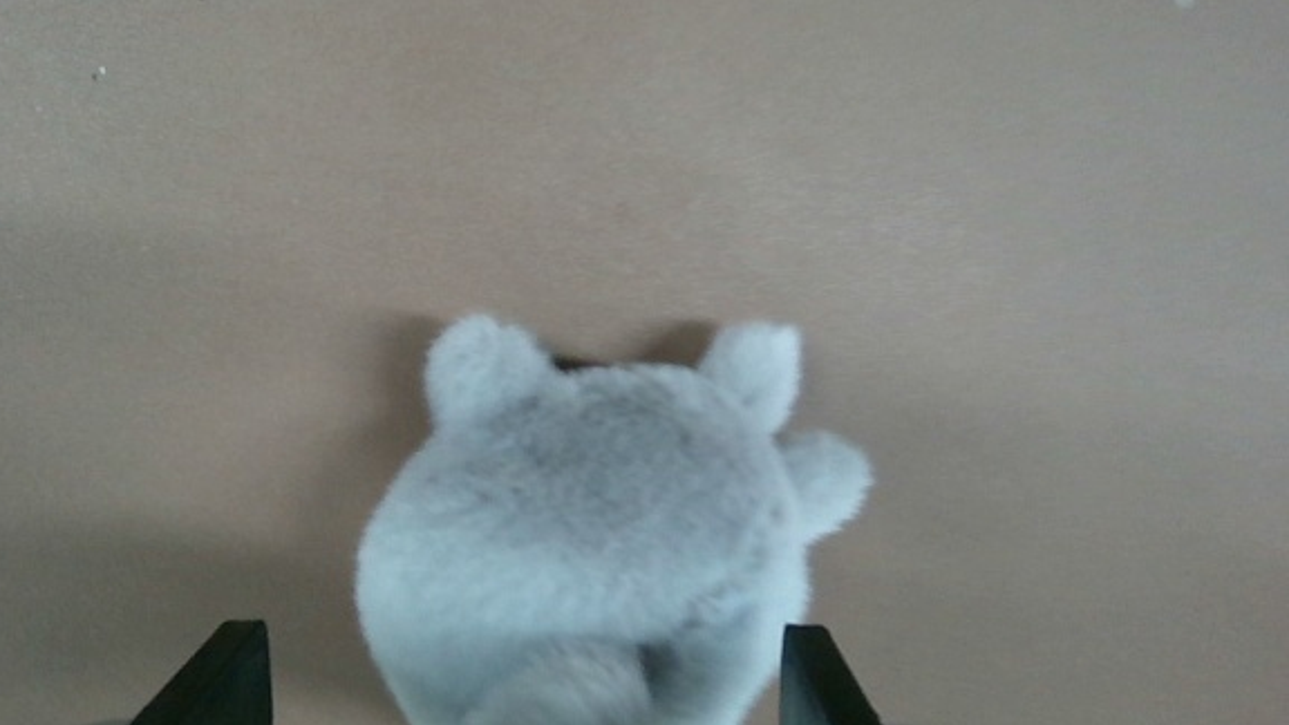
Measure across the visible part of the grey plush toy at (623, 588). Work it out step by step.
Actual span: about 7.2 cm
Edge pixels: (381, 501), (779, 645)
Apparent span = sqrt((779 - 381)^2 + (645 - 501)^2) = 423 px
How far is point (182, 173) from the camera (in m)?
0.18
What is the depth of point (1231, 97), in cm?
23.3
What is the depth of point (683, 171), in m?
0.20
